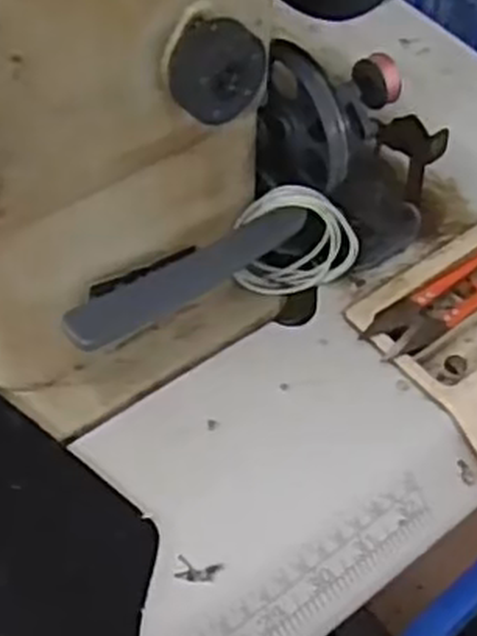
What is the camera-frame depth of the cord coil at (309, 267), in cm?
40.4
